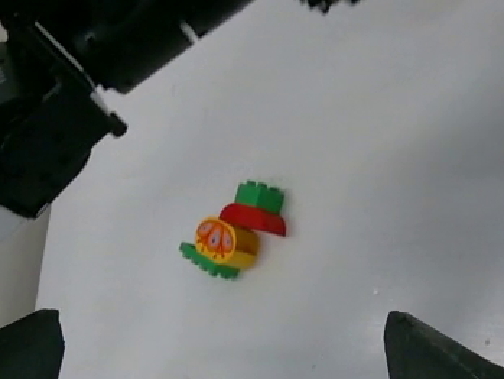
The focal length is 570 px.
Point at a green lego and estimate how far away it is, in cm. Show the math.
Location: (257, 196)
Endpoints: (237, 189), (282, 202)
Size in pixels = √((282 - 237)² + (202 - 189)²) = 47 px
Physical size ≈ 4.3 cm
Distance from the camera = focal length × physical size / size in pixels = 570 × 4.3 / 47 = 52.1 cm
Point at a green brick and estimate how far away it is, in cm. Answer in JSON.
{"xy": [226, 272], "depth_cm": 54.9}
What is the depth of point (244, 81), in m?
0.61
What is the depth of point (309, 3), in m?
0.26
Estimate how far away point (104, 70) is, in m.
0.27
